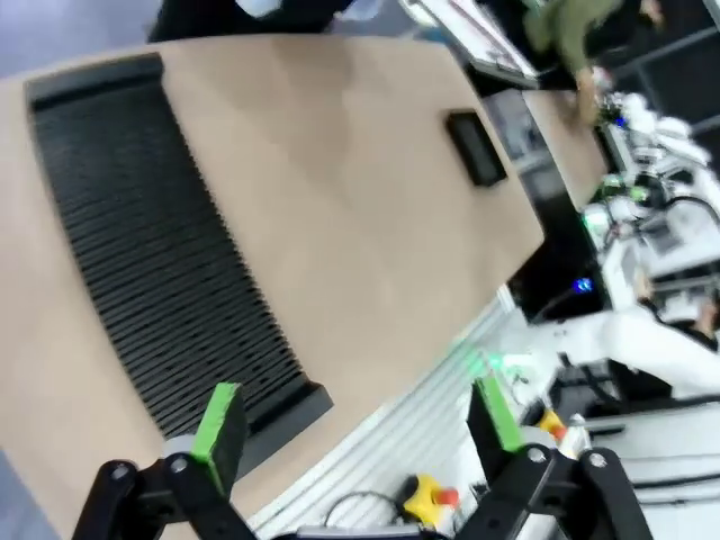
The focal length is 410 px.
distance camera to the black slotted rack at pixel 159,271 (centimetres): 38.9
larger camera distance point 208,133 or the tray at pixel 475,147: tray at pixel 475,147
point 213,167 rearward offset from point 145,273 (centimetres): 10.1
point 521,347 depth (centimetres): 99.3
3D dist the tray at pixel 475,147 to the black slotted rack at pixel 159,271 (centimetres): 75.8
